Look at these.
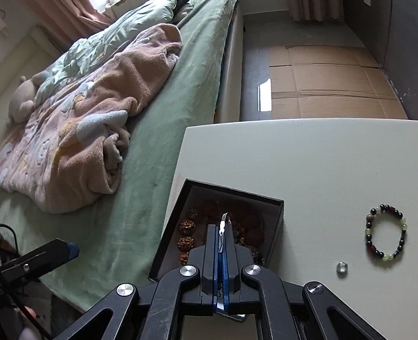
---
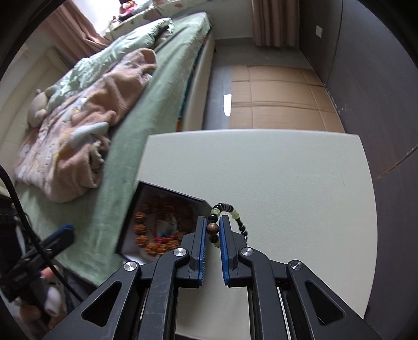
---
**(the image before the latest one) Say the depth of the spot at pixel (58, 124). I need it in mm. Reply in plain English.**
Seen from the camera, the spot at pixel (58, 124) lies at a depth of 421mm.

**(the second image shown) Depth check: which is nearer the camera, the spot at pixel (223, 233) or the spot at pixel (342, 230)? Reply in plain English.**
Comparing the spot at pixel (223, 233) and the spot at pixel (342, 230), the smaller distance from the camera belongs to the spot at pixel (223, 233).

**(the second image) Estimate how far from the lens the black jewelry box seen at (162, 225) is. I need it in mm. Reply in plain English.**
The camera is separated from the black jewelry box seen at (162, 225) by 224mm.

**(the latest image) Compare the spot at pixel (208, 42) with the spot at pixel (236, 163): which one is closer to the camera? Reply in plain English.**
Of the spot at pixel (208, 42) and the spot at pixel (236, 163), the lower depth value goes to the spot at pixel (236, 163).

